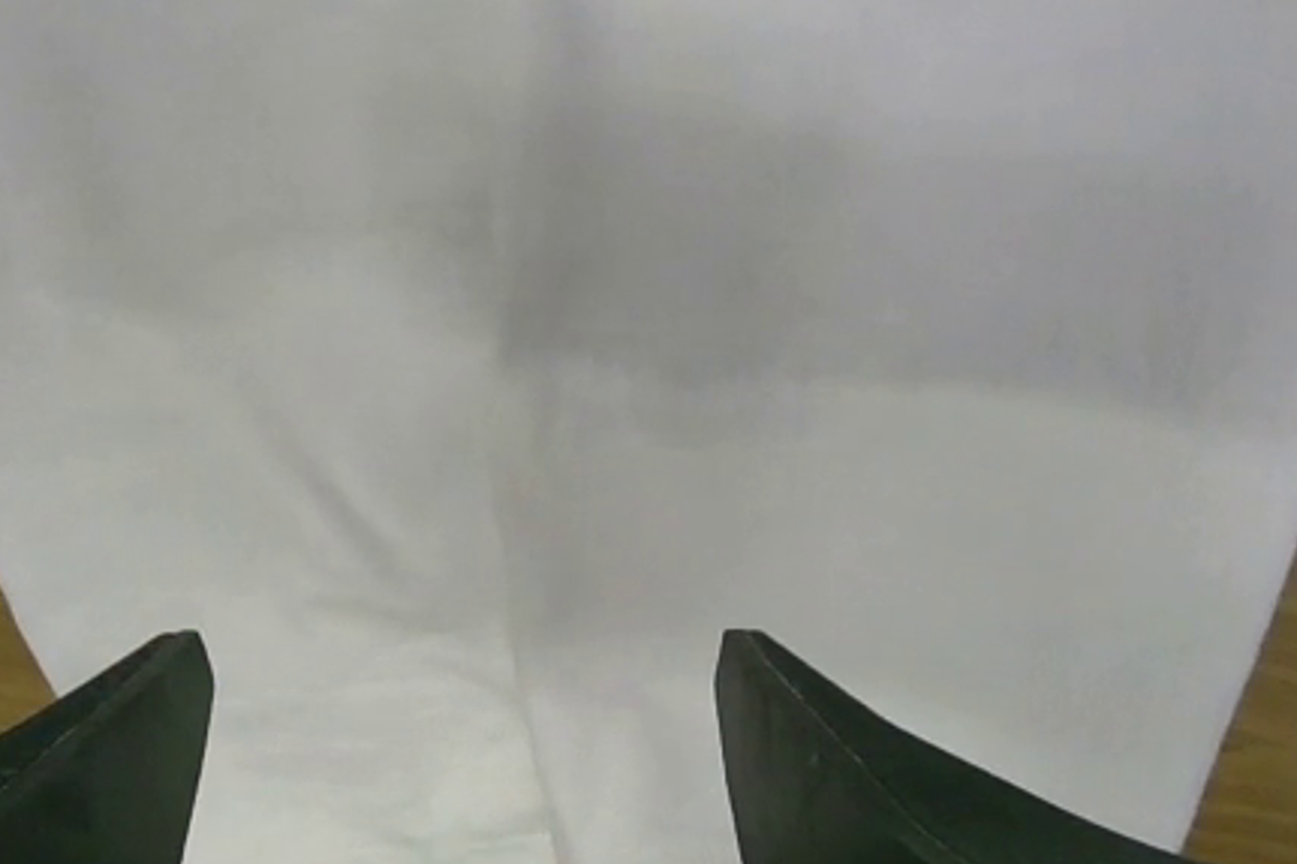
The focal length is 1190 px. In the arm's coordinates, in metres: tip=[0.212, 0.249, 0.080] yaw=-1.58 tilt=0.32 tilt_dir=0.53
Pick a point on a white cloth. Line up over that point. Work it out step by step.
White cloth: at (458, 245)
Going straight down, the gripper lands at: (534, 404)
Offset right in the image ~ -0.012 m
Offset up in the image ~ 0.029 m
Image right, in the arm's axes = (cos(yaw), sin(yaw)) = (cos(-1.58), sin(-1.58)) = (-0.009, -1.000)
Image up, in the arm's axes = (-sin(yaw), cos(yaw)) = (1.000, -0.009)
Move = offset right * image right + offset up * image up = -0.012 * (-0.009, -1.000) + 0.029 * (1.000, -0.009) = (0.029, 0.012) m
Target = tip + move = (0.212, 0.249) + (0.029, 0.012) = (0.241, 0.261) m
Length of the move = sqrt(0.029**2 + 0.012**2) = 0.031 m
Lined up to begin with (within 0.02 m)? 0.031 >= 0.02, so no
